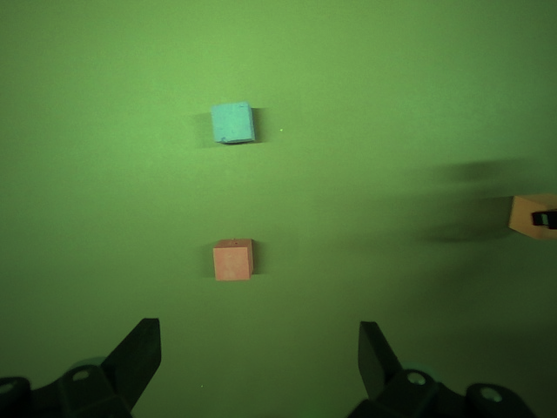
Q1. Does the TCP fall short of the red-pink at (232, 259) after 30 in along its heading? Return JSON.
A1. {"estimate": false}

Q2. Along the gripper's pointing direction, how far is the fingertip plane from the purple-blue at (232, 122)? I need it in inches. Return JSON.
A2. {"estimate_in": 15.8}

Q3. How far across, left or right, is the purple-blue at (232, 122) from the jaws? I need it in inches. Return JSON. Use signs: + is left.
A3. {"left_in": 2.7}

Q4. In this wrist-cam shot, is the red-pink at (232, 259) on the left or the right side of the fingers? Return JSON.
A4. {"estimate": "left"}

